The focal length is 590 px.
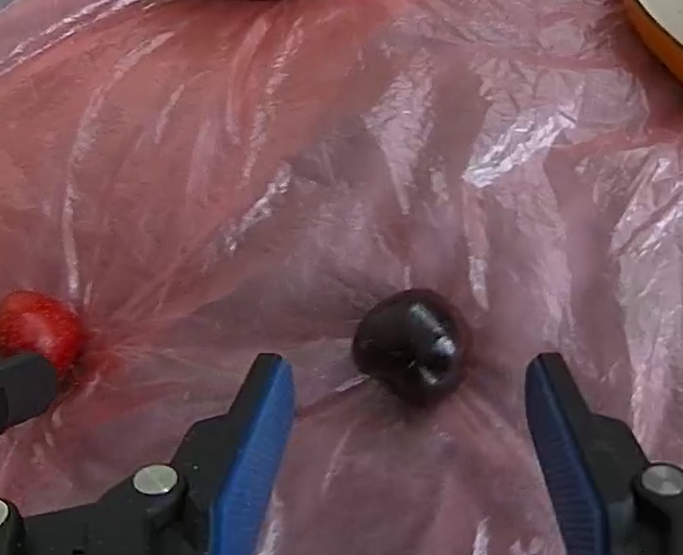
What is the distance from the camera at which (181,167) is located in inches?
7.51

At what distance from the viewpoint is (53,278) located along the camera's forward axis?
189 millimetres

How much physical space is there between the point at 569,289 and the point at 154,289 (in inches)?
4.74

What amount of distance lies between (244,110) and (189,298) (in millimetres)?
68

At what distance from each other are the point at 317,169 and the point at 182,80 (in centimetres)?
7.9

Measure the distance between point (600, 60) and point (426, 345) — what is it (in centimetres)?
11.7

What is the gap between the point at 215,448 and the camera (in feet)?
0.298

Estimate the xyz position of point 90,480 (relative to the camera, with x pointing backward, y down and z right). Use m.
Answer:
(-0.159, 0.062, -0.076)

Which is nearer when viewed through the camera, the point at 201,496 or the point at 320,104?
the point at 201,496

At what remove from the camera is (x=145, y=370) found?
169 mm

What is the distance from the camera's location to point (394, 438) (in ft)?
0.473

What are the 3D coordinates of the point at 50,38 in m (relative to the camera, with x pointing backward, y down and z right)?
(-0.247, -0.111, -0.146)

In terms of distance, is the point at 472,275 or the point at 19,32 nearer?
the point at 472,275

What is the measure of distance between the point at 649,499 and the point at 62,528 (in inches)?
3.31

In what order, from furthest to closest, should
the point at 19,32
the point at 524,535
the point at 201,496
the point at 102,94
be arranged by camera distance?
the point at 19,32, the point at 102,94, the point at 524,535, the point at 201,496

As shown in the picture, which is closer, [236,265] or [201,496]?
[201,496]

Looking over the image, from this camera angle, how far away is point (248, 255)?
6.75 inches

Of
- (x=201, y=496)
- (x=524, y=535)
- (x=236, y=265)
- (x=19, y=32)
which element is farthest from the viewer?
(x=19, y=32)

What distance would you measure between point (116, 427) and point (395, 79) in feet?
0.460

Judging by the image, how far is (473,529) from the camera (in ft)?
0.422

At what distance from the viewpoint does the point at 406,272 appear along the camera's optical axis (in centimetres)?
15.7

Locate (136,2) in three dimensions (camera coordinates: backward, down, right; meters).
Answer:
(-0.256, -0.131, -0.104)

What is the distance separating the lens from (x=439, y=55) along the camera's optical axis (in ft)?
0.609
